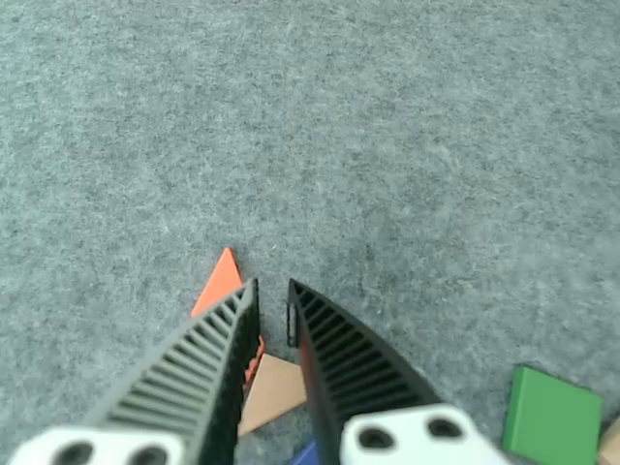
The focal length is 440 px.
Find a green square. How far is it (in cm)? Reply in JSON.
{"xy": [551, 420], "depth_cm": 18.4}
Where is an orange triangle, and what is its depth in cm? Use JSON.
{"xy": [223, 280], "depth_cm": 19.0}
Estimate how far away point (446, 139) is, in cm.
24.4
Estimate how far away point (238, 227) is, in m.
0.212
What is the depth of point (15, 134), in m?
0.221
